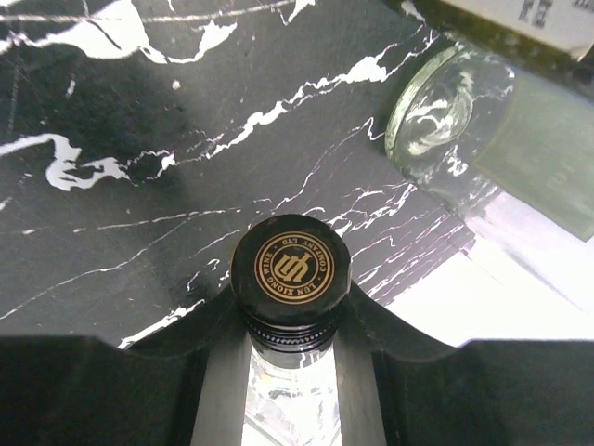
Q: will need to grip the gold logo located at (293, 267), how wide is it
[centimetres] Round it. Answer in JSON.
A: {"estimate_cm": 2}
